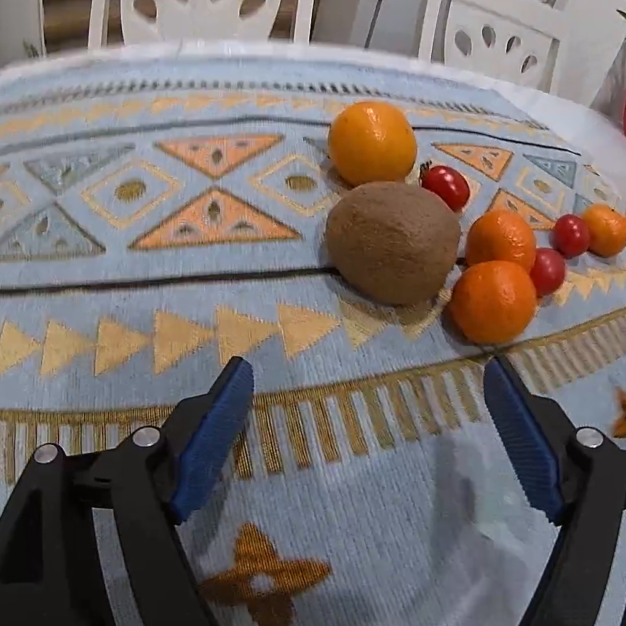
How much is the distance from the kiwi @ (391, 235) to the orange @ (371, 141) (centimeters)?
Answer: 7.5 cm
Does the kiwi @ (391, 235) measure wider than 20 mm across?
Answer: yes
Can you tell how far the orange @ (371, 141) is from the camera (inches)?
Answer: Somewhere near 8.0 in.
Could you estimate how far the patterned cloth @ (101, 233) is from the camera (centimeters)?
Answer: It's about 15.7 cm away.
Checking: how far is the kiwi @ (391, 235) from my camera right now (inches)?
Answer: About 6.1 in from the camera.
